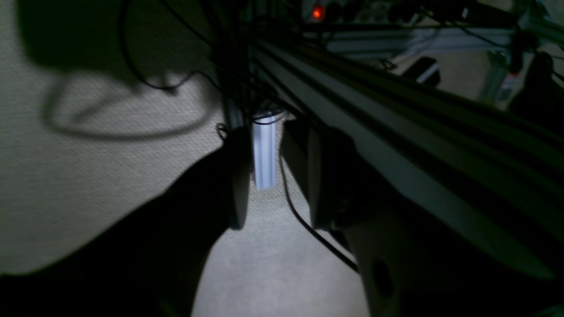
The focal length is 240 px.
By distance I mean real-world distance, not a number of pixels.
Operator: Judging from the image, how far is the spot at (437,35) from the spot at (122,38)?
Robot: approximately 0.782 m
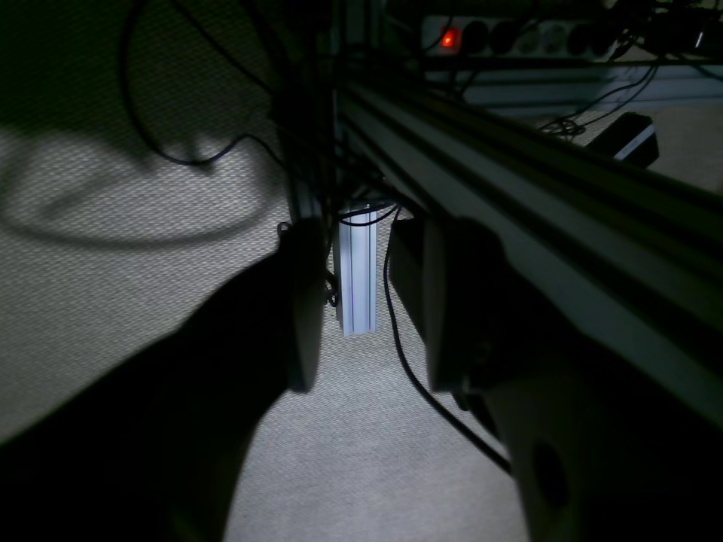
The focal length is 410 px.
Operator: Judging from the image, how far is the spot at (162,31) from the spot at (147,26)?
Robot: approximately 0.016 m
